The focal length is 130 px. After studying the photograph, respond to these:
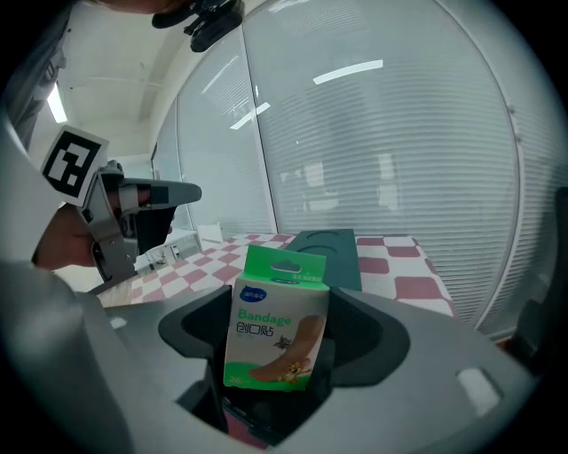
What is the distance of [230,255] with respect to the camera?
1.627 ft

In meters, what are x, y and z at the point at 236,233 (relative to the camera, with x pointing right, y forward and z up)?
(-0.306, 0.824, -0.056)

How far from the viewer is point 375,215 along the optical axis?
16.30 inches

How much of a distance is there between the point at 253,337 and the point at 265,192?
598 mm

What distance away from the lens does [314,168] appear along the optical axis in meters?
0.479

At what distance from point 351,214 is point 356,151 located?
0.220 meters

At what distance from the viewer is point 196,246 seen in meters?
1.169

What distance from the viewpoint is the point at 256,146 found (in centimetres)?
56.8

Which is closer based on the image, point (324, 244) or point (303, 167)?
point (324, 244)

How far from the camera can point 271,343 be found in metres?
0.069

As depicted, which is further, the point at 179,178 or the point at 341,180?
the point at 179,178

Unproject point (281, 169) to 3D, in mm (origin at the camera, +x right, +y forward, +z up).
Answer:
(-12, 551, 237)

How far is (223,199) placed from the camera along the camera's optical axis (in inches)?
31.55

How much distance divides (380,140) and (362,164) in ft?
0.324

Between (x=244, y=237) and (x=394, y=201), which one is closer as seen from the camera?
(x=394, y=201)

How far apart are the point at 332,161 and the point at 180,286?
0.637m

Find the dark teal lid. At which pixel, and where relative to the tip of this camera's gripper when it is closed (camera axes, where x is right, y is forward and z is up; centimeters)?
(327,252), offset (9.1, 14.9, -0.1)

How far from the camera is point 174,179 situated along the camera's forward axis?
1.183 metres
